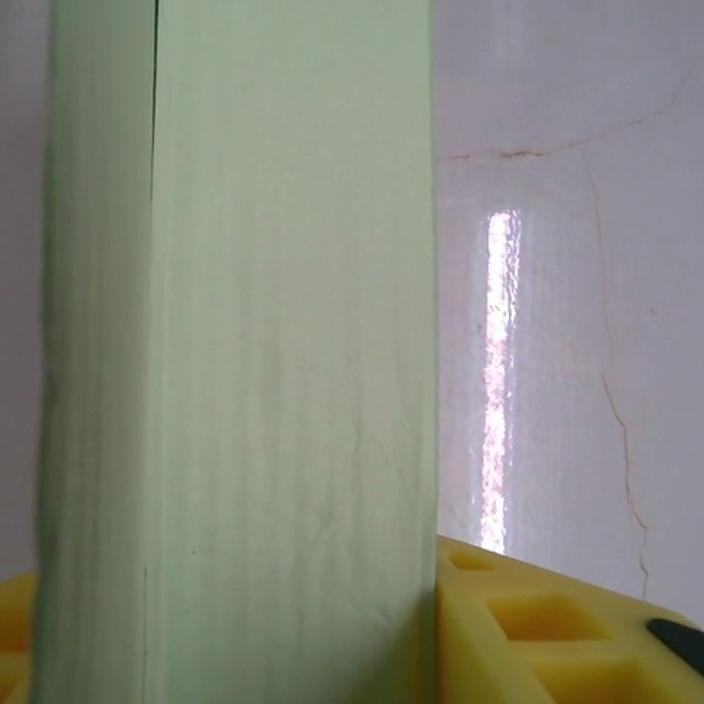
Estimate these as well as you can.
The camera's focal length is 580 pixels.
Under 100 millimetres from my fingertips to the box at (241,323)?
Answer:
yes
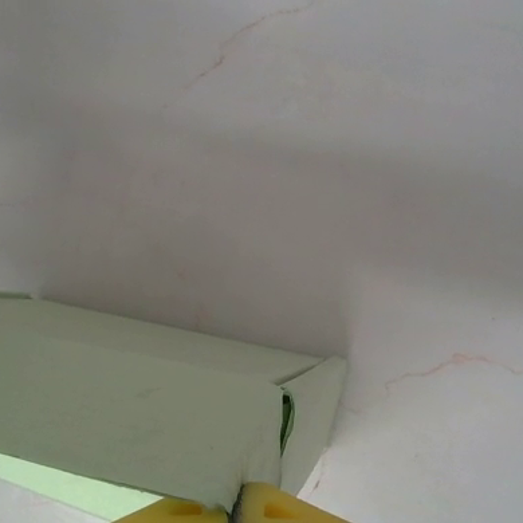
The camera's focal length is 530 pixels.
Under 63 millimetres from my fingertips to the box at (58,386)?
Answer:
yes
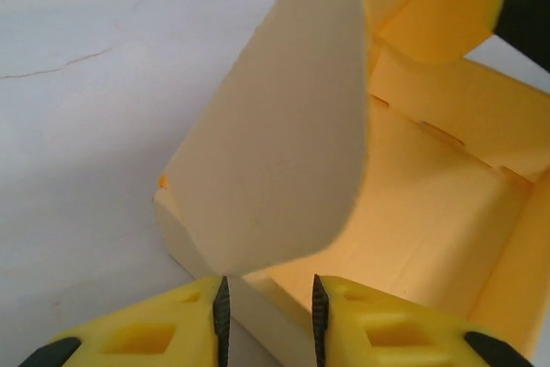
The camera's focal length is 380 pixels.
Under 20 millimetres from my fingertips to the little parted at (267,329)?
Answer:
no
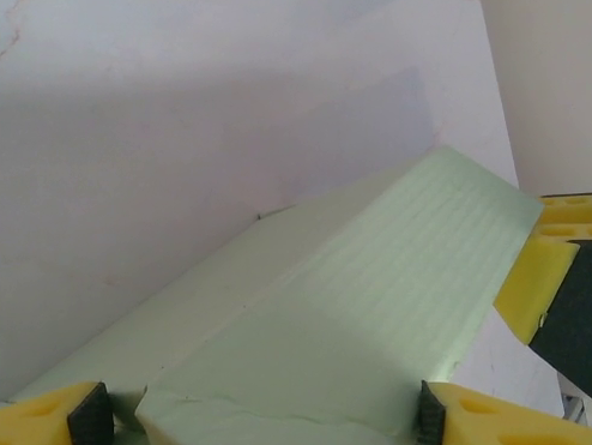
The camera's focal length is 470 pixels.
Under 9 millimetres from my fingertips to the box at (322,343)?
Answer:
no
